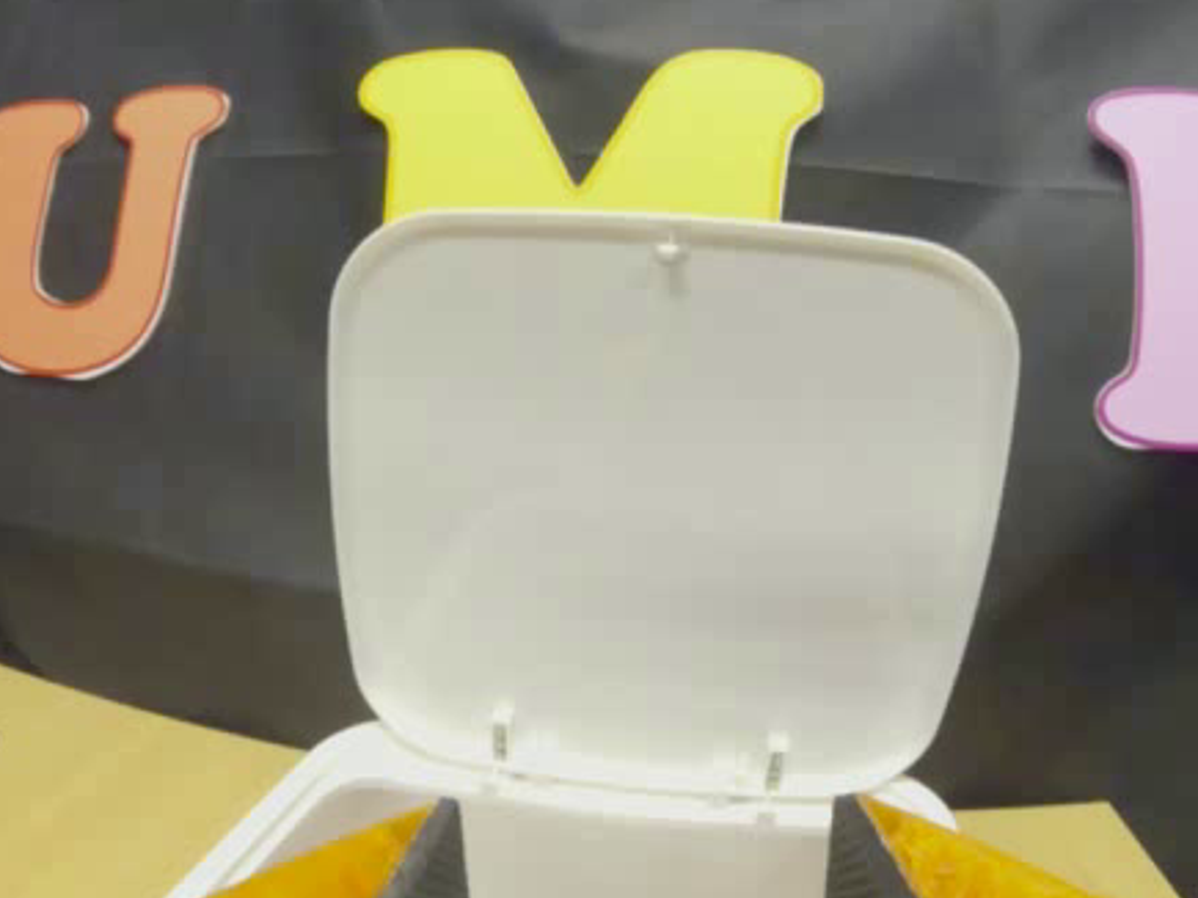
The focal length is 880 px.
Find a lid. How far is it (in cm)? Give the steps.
Location: (665, 409)
Opposite edges: (334, 483), (991, 523)
Apparent size = √((991 - 334)² + (523 - 483)²) = 658 px
Physical size ≈ 19.0 cm
Distance = focal length × physical size / apparent size = 880 × 19.0 / 658 = 25.4 cm
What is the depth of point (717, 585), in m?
0.249
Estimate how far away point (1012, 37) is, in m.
0.570
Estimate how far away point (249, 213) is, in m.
0.652
